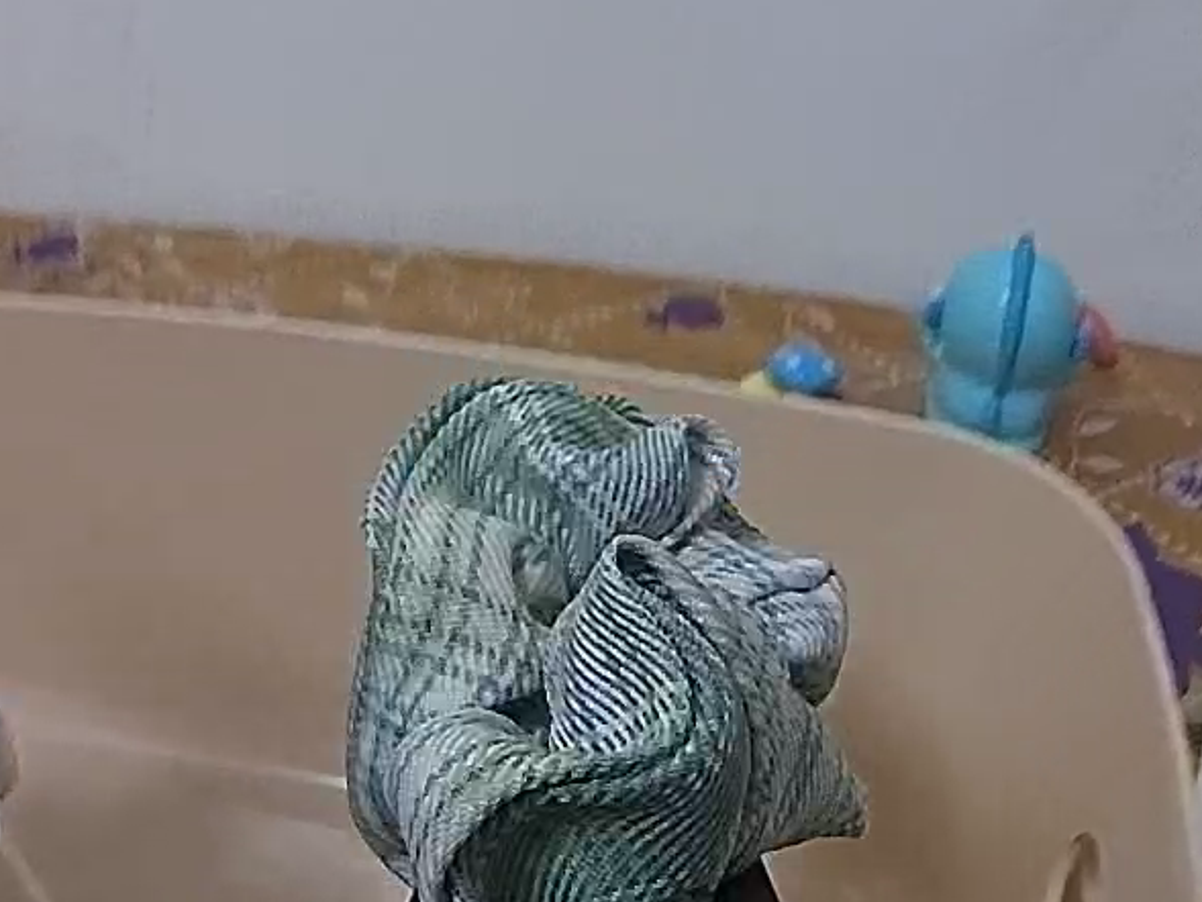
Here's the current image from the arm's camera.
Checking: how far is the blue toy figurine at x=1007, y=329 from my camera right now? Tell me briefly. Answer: Depth: 43.2 centimeters.
